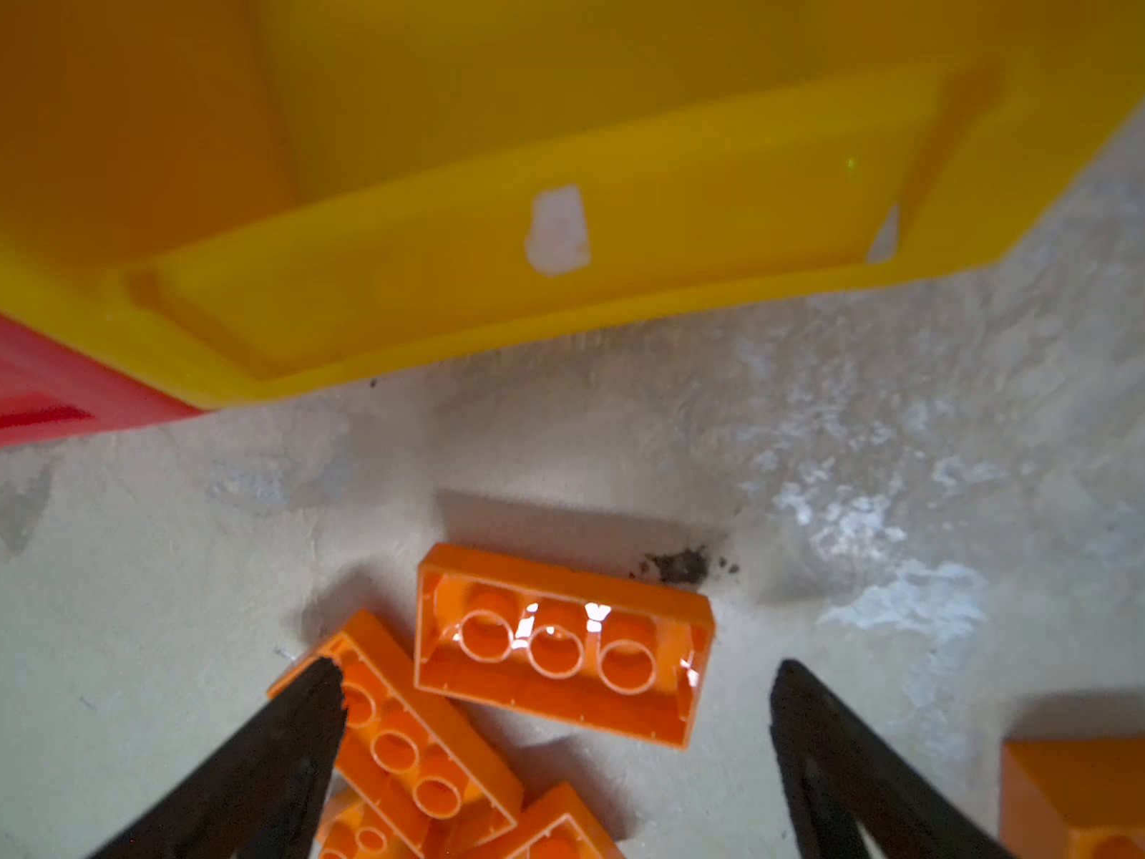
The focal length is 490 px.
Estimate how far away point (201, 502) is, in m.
0.13
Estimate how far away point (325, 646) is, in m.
0.11
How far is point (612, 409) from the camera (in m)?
0.10
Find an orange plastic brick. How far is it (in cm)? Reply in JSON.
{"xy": [581, 648], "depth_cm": 10.6}
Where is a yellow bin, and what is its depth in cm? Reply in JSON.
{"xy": [400, 135], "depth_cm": 9.2}
